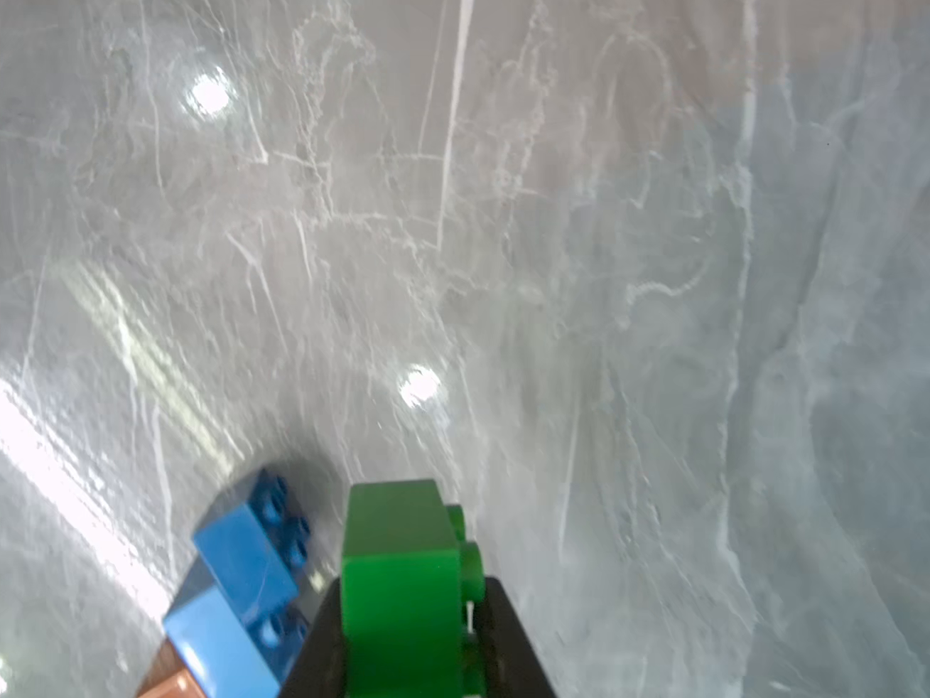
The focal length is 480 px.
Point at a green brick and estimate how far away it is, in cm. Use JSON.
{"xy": [411, 569], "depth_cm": 7.6}
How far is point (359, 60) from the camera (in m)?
0.176
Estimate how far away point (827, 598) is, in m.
0.222
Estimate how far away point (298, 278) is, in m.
0.176
